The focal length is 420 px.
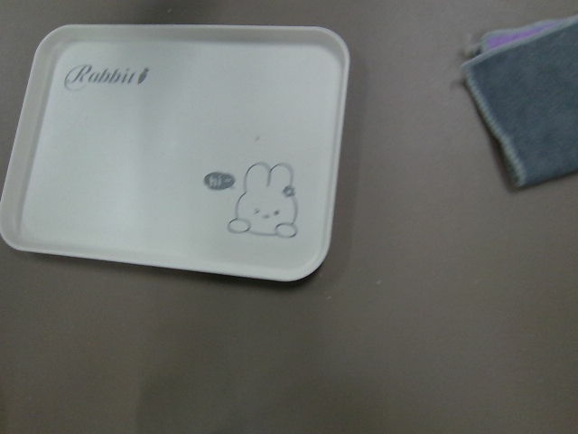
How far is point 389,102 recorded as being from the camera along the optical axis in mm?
359

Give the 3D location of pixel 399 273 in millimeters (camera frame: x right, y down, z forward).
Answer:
(87, 46, 333)

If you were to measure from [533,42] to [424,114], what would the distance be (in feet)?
0.337

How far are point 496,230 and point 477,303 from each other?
0.195 feet

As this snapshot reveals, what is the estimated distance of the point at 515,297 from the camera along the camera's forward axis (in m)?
0.317

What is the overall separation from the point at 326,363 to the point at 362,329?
0.039 metres

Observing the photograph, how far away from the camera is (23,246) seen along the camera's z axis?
0.379m

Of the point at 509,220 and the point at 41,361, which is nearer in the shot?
the point at 509,220

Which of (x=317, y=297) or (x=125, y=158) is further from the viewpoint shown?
(x=125, y=158)

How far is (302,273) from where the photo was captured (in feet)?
1.095

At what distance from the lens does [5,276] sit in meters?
0.384

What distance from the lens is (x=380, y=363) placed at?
323mm

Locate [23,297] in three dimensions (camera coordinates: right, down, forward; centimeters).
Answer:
(-24.1, 7.4, 37.8)

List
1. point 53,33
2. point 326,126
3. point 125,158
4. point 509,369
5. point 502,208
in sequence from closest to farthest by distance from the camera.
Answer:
point 509,369 < point 502,208 < point 326,126 < point 125,158 < point 53,33

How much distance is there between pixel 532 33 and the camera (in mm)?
342

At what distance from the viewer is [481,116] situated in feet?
1.134

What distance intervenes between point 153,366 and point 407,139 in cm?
28.5

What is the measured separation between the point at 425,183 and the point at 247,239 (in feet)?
0.508

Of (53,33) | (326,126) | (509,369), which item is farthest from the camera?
(53,33)

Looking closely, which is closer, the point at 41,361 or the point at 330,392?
the point at 330,392

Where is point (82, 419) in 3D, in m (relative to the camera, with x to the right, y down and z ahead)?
(-0.175, 0.172, 0.350)

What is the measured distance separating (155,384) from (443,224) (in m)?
0.270

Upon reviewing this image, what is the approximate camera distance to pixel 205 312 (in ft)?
1.151
